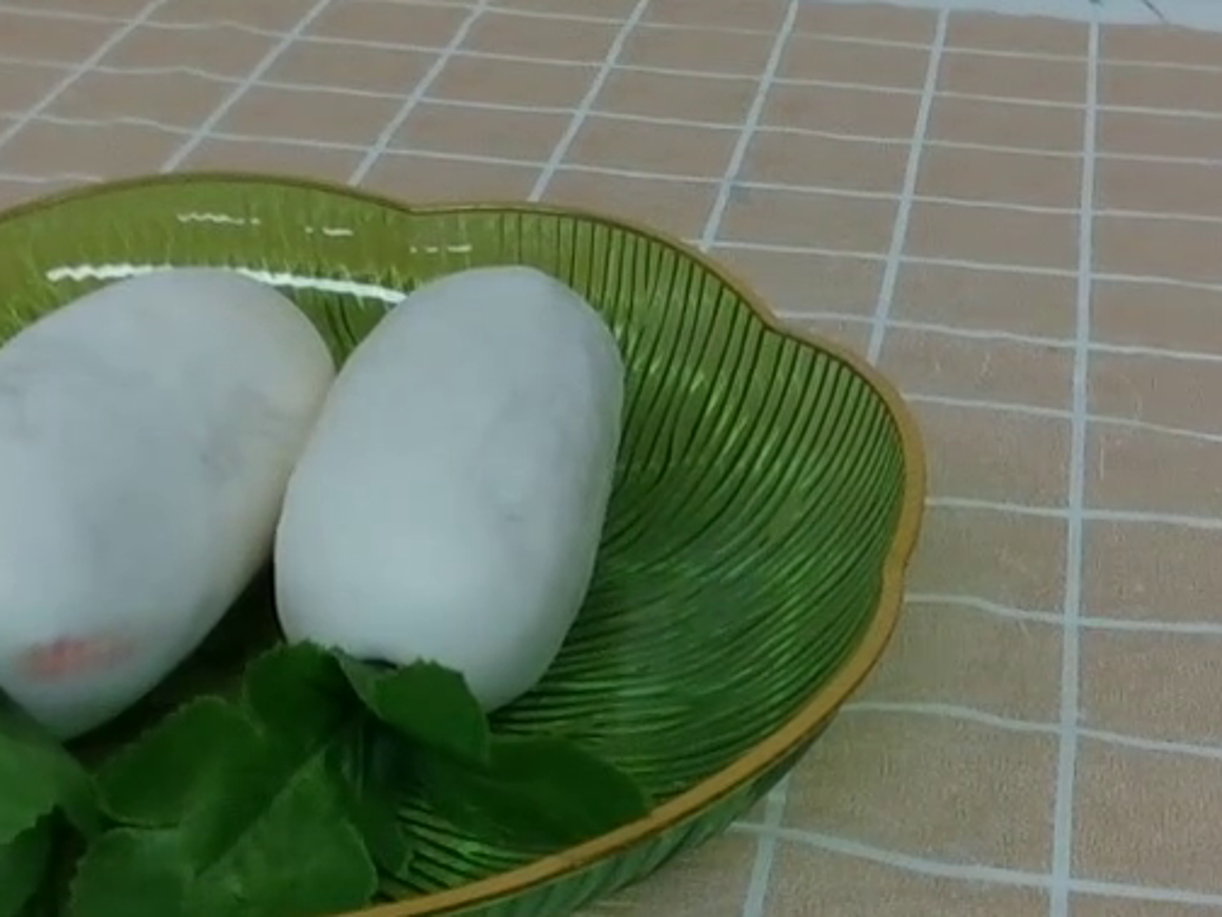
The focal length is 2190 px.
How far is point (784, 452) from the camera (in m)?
0.42
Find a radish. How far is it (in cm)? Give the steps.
Position in the image: (440, 527)
Endpoints: (318, 421), (602, 521)
Size in the image = sqrt((602 - 318)^2 + (521 - 421)^2) = 301 px
Real size: about 5.2 cm
Depth = focal length * real size / size in the image = 2190 * 5.2 / 301 = 37.8 cm
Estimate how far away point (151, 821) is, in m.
0.33
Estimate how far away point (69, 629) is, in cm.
33.6
